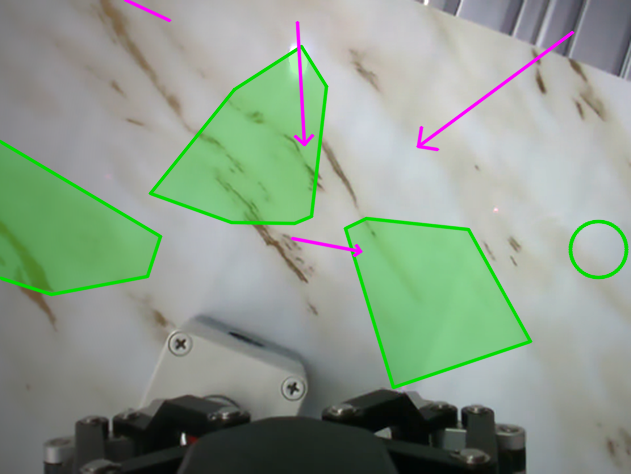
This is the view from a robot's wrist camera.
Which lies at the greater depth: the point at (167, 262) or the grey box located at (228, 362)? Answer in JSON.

{"answer": "point at (167, 262)"}

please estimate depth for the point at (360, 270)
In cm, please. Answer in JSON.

{"answer_cm": 38.0}

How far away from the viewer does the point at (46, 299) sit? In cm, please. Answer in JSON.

{"answer_cm": 36.3}

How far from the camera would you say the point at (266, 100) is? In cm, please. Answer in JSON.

{"answer_cm": 38.0}

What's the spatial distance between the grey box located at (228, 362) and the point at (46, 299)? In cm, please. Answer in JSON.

{"answer_cm": 14.5}

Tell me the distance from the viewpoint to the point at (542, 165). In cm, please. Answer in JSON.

{"answer_cm": 39.3}

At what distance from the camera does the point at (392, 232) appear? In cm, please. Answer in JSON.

{"answer_cm": 38.3}

